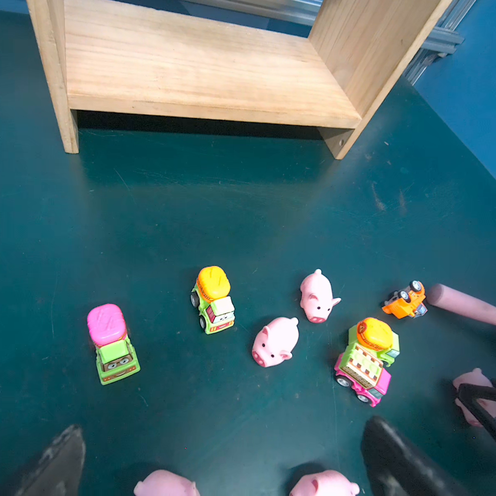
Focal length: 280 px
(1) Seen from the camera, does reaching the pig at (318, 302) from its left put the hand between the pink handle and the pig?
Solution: no
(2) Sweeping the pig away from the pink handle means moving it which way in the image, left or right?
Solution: left
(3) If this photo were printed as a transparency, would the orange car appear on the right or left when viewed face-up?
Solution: right
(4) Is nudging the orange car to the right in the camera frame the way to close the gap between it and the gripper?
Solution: no
